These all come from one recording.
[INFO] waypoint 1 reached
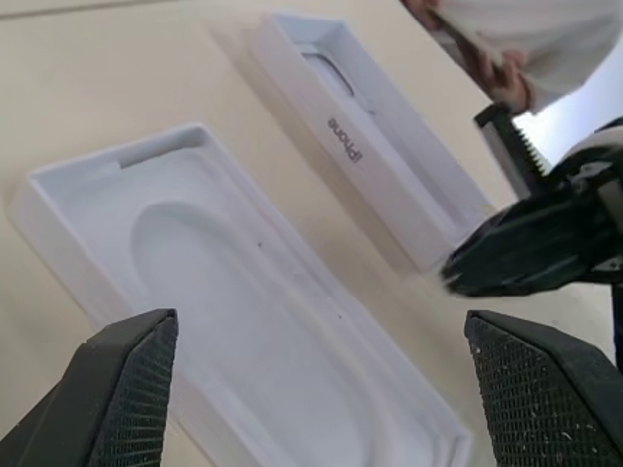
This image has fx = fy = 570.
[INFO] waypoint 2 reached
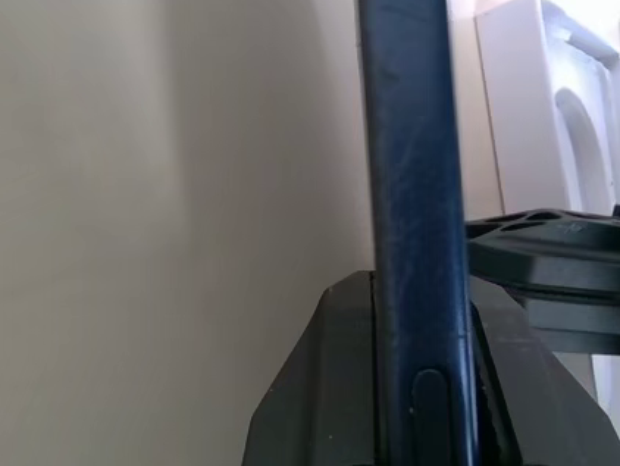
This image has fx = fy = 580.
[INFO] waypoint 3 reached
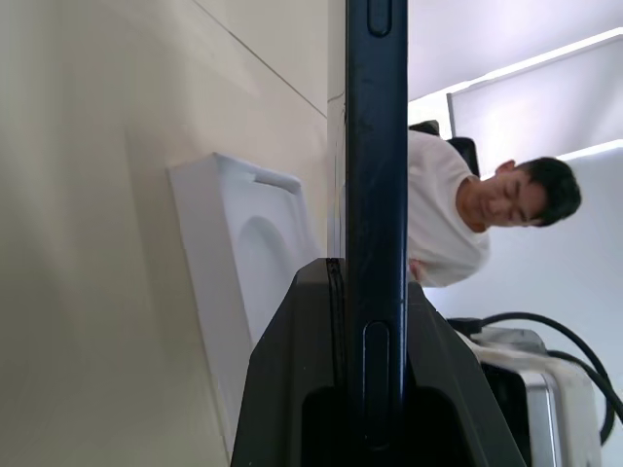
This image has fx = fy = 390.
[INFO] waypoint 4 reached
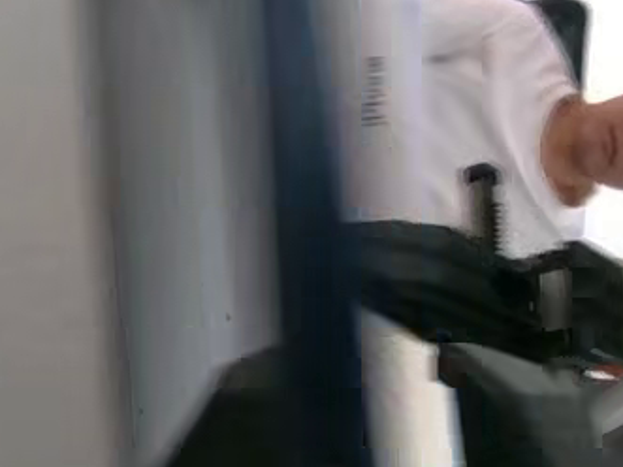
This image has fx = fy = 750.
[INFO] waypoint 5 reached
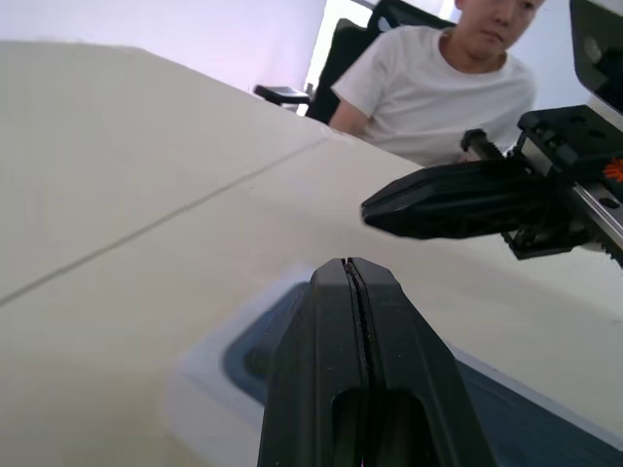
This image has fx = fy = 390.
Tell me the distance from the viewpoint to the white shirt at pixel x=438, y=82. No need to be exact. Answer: The depth is 34 in.
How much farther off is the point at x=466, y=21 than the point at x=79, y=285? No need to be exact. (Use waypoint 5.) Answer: Estimated 25 in.
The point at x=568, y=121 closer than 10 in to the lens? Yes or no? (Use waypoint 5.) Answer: yes
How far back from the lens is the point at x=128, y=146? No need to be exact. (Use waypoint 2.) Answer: I'd estimate 4 in.
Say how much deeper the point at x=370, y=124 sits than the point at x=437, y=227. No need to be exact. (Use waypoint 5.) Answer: It's 29 in farther away.
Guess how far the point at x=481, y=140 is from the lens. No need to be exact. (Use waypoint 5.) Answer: It's 8 in away.
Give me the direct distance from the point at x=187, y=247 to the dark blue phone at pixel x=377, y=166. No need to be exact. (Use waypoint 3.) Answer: They're about 5 in apart.
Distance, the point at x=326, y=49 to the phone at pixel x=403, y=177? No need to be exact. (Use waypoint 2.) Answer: My estimate is 4 in.
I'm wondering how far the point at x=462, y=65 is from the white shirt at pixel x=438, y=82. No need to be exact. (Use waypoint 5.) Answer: My estimate is 3 in.
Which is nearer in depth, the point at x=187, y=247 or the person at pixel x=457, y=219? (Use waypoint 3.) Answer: It looks like the point at x=187, y=247 is nearer.
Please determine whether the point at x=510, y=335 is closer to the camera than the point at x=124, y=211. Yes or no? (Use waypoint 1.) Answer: yes
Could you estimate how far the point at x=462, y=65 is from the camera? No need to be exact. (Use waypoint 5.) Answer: The camera is 34 in from the point at x=462, y=65.
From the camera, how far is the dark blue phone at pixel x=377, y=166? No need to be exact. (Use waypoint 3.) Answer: About 2 in from the camera.
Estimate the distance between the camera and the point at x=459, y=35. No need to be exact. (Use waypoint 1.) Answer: Looks like 39 in.
